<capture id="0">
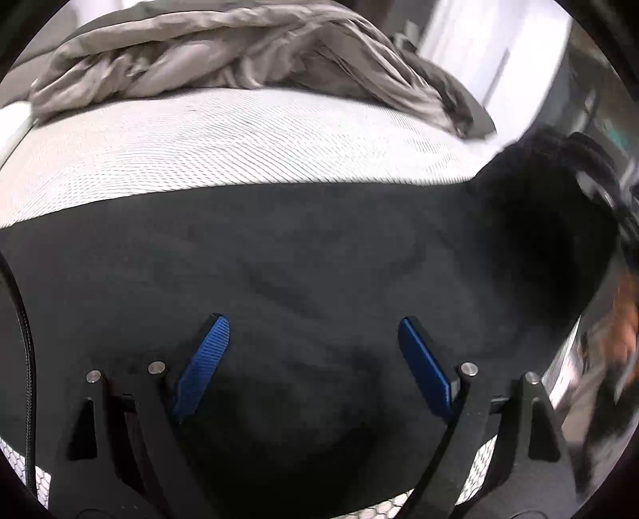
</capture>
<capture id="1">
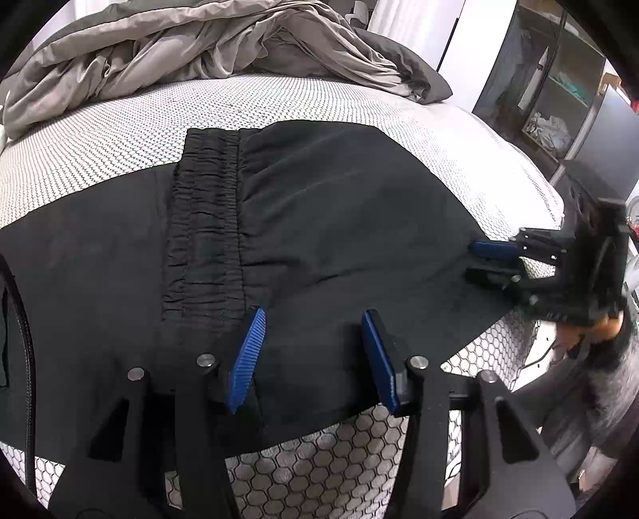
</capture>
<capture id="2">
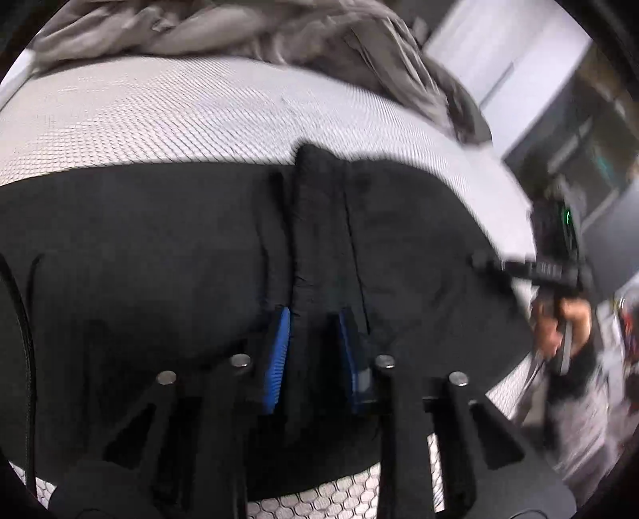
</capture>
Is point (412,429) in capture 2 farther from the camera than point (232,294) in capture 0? No
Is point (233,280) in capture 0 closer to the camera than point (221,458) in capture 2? No
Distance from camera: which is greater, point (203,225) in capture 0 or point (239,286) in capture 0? Point (203,225) in capture 0
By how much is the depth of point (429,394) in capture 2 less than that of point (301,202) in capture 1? 10.9 centimetres
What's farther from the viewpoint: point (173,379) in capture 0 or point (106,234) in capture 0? Point (106,234) in capture 0
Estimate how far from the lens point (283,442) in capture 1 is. 9.3 centimetres
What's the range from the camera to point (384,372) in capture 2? 7.7 centimetres
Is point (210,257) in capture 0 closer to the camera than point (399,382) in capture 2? No
